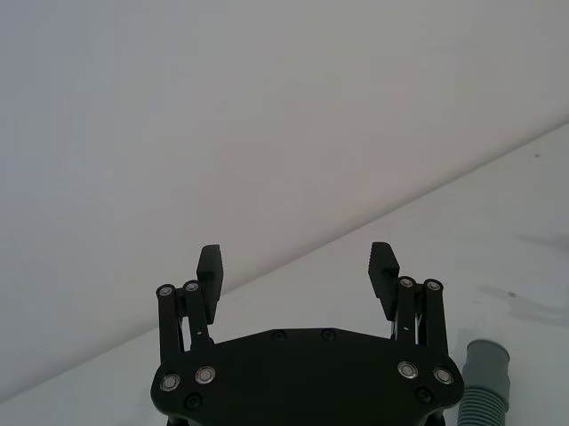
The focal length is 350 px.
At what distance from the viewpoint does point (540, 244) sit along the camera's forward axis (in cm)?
35.2

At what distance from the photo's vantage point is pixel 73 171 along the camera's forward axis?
31.7cm

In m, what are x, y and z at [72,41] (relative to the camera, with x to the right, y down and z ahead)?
(-0.167, -0.137, 0.274)

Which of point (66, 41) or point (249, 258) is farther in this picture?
point (249, 258)

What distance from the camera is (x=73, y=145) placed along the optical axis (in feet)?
1.01

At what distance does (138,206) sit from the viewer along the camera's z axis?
0.36 meters

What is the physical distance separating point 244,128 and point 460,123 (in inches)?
12.69

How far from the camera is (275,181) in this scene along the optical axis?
41.1 centimetres

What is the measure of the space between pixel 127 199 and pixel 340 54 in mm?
269

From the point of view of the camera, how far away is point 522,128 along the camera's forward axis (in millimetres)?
555

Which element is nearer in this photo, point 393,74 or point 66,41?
point 66,41

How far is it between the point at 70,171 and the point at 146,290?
6.29 inches

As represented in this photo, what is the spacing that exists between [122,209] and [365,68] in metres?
0.30

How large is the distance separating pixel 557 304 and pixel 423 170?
25.9cm

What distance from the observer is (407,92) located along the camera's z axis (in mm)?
433

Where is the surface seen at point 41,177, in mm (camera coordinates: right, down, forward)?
(-216, -33, 309)

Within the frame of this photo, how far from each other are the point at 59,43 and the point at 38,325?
0.28 m

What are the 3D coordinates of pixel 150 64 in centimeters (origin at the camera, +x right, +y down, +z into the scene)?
(-11.6, -13.2, 30.4)

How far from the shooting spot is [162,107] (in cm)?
32.4

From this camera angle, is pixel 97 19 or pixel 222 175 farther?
pixel 222 175

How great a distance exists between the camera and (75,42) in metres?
0.28
